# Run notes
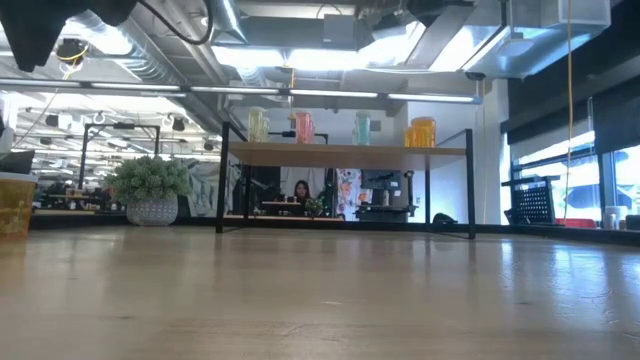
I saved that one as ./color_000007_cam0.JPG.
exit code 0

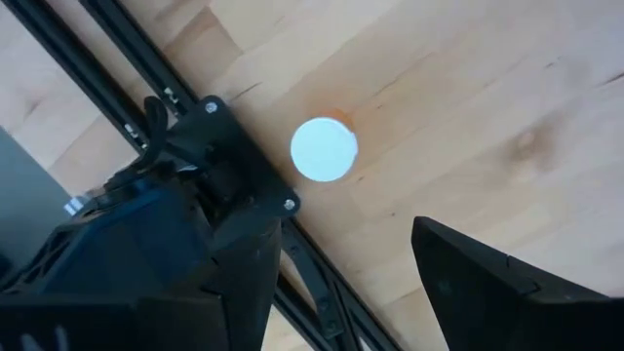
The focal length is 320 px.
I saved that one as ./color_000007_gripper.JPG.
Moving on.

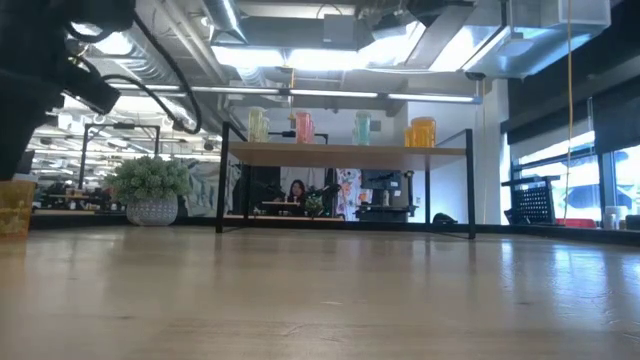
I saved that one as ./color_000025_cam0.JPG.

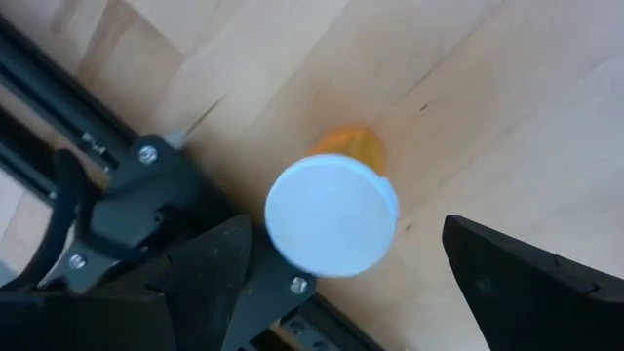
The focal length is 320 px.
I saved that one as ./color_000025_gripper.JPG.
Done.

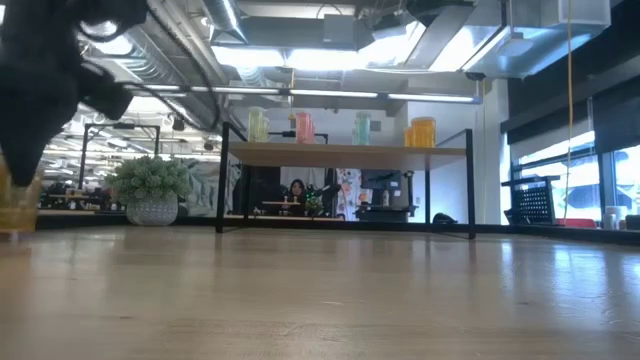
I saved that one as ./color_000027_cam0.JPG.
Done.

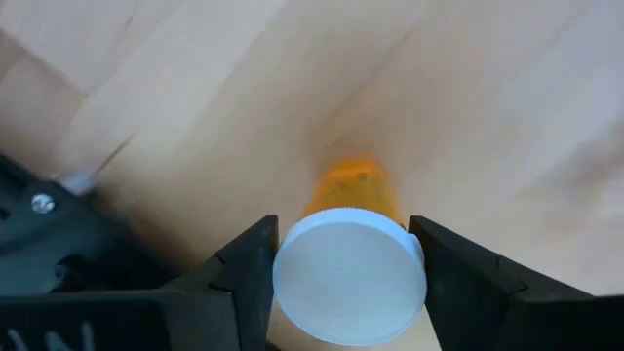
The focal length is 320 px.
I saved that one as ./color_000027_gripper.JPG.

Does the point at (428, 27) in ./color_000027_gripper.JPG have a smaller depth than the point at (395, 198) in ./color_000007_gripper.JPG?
Yep.

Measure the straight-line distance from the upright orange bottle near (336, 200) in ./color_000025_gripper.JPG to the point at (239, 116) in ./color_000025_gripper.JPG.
About 9.2 cm.

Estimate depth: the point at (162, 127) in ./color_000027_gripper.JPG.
About 15.9 cm.

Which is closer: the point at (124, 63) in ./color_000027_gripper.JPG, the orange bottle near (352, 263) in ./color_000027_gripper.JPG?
The orange bottle near (352, 263) in ./color_000027_gripper.JPG.

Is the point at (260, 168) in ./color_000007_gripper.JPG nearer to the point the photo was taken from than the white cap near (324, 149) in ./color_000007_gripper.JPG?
Nope.

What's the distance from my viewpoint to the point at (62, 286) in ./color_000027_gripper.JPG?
About 15.2 cm.

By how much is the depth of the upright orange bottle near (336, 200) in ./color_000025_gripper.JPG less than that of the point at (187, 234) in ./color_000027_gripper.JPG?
7.3 cm.

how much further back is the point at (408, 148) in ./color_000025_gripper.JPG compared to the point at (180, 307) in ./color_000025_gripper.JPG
About 9.0 cm.

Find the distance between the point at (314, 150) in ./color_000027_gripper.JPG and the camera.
About 15.8 cm.

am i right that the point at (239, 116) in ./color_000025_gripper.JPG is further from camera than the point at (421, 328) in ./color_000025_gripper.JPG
Nope.

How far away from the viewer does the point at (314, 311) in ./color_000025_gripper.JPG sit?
About 19.7 cm.

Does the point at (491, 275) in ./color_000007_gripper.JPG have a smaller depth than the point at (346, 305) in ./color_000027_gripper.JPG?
Yep.

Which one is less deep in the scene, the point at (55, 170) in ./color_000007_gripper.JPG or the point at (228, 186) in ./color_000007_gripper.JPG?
The point at (228, 186) in ./color_000007_gripper.JPG.

